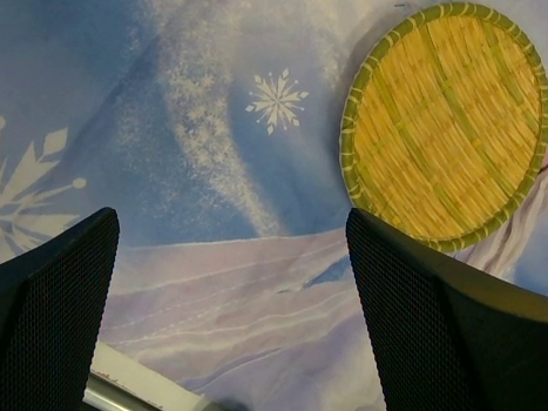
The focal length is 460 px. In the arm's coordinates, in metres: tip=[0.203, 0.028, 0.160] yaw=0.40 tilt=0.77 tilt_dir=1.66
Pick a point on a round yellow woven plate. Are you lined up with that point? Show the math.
Round yellow woven plate: pixel (447, 118)
Spot straight below the gripper: (166, 159)
Gap right in the picture ≈ 0.201 m
Gap up in the picture ≈ 0.024 m
Picture right, in the arm's axes = (cos(yaw), sin(yaw)) = (cos(0.40), sin(0.40)) = (0.921, 0.389)
Picture up, in the arm's axes = (-sin(yaw), cos(yaw)) = (-0.389, 0.921)
Move = gap right * picture right + gap up * picture up = 0.201 * (0.921, 0.389) + 0.024 * (-0.389, 0.921) = (0.176, 0.100) m
Goal = tip + move = (0.203, 0.028) + (0.176, 0.100) = (0.379, 0.128) m
Length of the move = sqrt(0.176^2 + 0.100^2) = 0.202 m
Lined up (within 0.02 m)? 0.202 >= 0.02, so no
